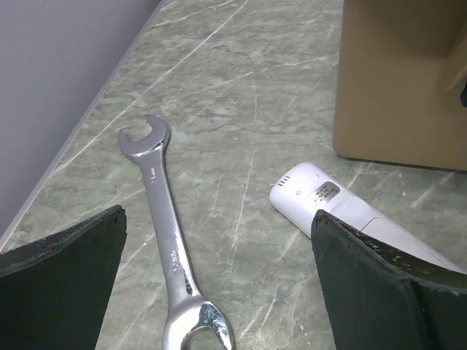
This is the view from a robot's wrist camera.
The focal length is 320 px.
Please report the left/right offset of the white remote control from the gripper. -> For the white remote control: 5.8cm to the right.
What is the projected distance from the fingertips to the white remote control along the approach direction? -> Roughly 5.1cm.
